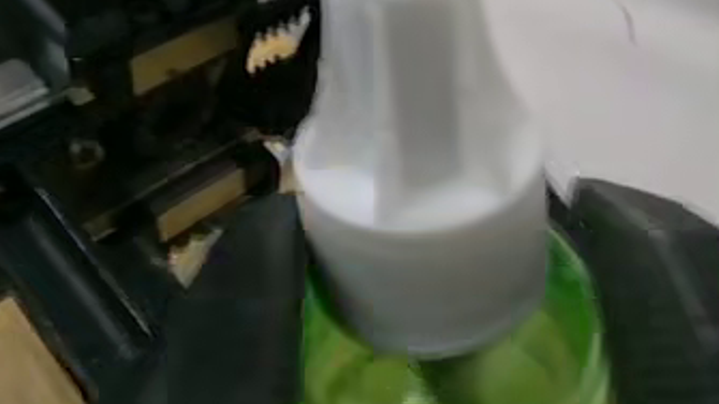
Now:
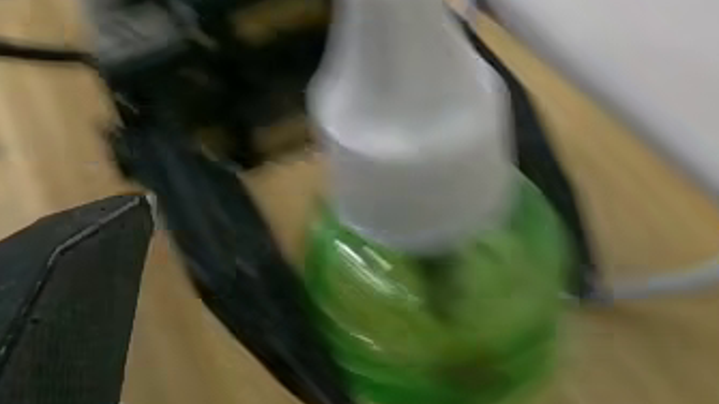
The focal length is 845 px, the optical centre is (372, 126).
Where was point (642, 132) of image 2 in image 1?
hidden
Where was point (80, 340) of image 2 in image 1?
on the gripper
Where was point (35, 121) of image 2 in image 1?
out of view
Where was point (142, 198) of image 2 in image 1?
on the gripper
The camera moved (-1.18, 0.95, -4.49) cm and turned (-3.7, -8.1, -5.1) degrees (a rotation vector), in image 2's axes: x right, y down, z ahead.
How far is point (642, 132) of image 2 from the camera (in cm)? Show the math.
Match in image 1: hidden, so can't triangulate
Estimated depth ≈ 37.9 cm
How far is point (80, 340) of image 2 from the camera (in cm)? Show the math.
Match in image 1: it moves with the camera, so can't triangulate
Estimated depth ≈ 7.9 cm
